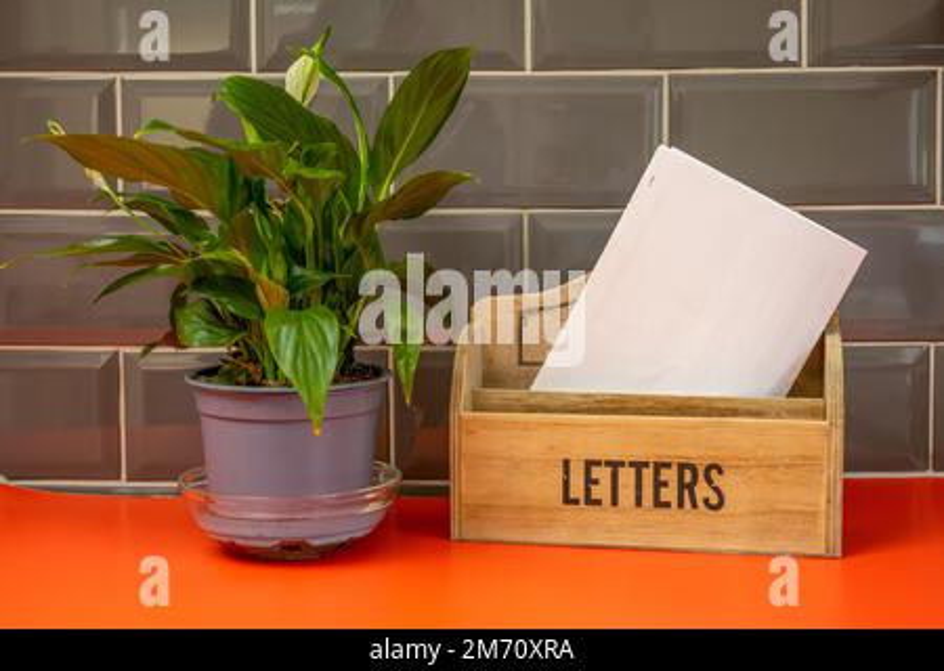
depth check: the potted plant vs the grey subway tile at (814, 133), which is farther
the grey subway tile
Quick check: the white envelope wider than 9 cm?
yes
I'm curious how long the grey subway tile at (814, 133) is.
20 cm
